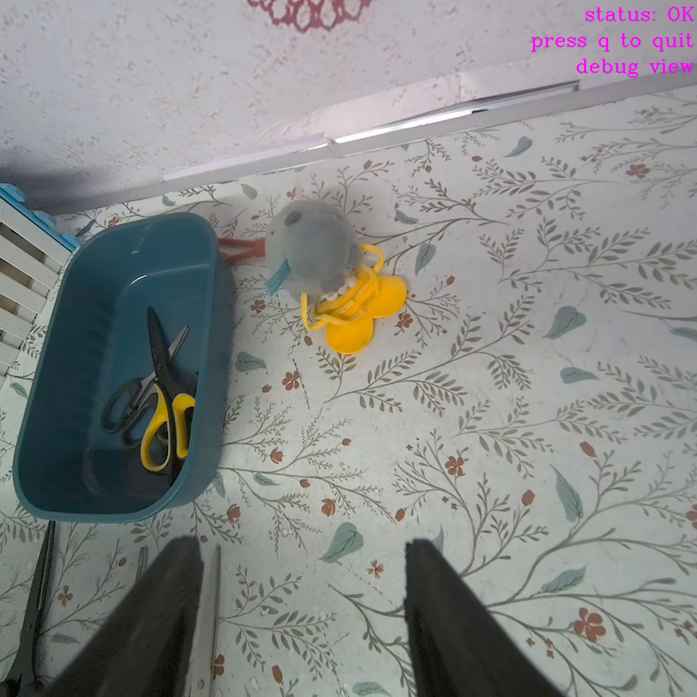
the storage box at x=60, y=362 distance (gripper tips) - 34.4 centimeters
